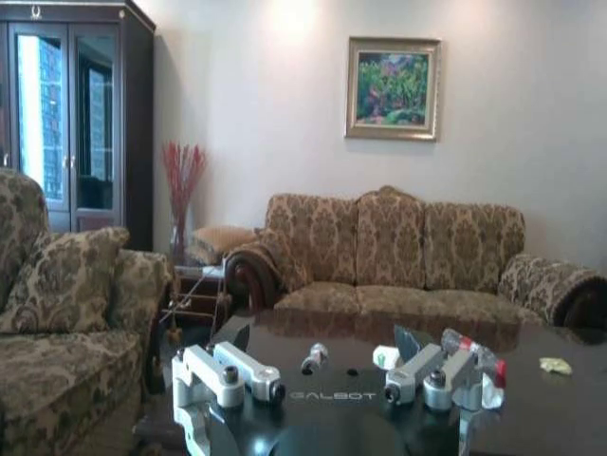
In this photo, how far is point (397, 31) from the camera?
2.747 meters

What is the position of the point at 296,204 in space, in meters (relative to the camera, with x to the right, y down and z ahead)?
(-0.089, -0.157, 2.579)

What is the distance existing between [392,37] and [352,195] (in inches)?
43.30

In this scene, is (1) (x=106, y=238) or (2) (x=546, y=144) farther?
(2) (x=546, y=144)

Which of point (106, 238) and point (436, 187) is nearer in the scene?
point (106, 238)

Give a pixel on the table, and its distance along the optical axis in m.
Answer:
(569, 408), 0.811 m

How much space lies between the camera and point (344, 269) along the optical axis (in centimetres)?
247.2

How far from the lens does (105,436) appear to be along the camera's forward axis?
1191 millimetres

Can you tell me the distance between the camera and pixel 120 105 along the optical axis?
2525 mm

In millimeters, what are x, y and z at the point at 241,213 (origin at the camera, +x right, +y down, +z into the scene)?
(-617, -116, 2902)

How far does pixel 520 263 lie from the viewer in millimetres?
2235

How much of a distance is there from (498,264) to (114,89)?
3243 millimetres

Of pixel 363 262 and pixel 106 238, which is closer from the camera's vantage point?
pixel 106 238

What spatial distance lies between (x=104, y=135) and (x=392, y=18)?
259.4 cm

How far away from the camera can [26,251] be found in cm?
143.5

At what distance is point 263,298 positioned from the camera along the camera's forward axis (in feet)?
6.440

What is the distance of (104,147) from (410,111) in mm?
2640

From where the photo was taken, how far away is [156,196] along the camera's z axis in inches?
116.90
